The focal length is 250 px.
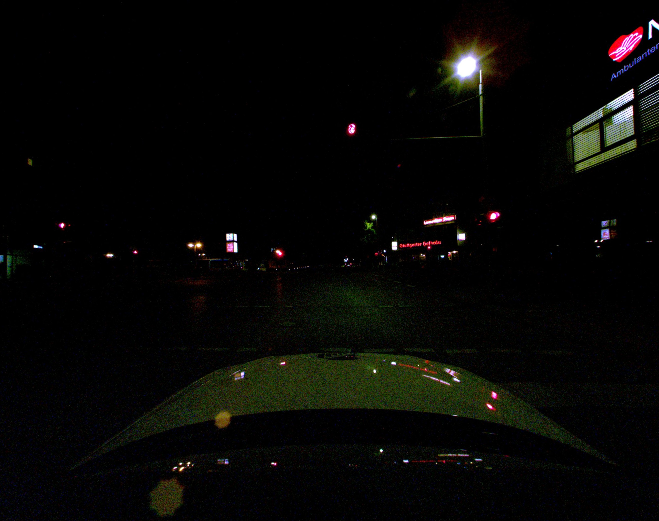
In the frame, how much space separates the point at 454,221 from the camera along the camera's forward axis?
3326cm

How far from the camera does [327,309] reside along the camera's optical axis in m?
7.65

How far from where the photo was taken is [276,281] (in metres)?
20.9

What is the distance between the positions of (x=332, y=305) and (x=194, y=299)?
22.0 ft

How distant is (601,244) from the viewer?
529 inches

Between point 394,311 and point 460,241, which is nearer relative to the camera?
point 394,311

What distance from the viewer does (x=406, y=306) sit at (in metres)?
8.34

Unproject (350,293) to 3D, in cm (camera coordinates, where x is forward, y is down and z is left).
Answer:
(1150, 159, -77)

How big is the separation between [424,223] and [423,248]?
363cm

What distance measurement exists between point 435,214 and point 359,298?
29888 millimetres

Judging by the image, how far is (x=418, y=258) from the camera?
4018 cm

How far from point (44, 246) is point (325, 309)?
33.7 metres

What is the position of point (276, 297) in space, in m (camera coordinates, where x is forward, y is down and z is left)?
(10.69, 1.64, 2.49)

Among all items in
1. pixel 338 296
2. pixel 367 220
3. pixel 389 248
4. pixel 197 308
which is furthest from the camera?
pixel 389 248

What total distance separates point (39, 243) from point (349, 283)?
3581 cm

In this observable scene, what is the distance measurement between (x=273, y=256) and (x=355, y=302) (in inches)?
1421

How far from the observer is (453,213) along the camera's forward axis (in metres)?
33.4

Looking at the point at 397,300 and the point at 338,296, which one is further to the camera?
the point at 338,296

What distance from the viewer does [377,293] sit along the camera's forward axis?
11570 millimetres

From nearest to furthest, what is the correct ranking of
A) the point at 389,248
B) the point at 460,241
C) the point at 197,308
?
the point at 197,308 < the point at 460,241 < the point at 389,248

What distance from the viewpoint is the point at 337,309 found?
781cm

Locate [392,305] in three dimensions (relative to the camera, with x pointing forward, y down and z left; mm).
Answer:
(8395, 1560, -1979)

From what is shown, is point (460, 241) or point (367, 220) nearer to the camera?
point (460, 241)
